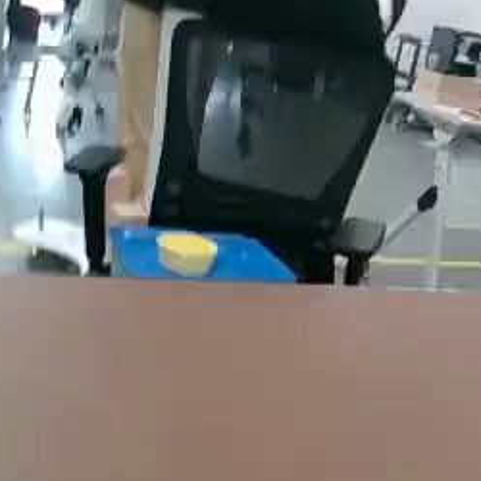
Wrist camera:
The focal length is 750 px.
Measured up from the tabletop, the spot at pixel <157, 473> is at 0mm.
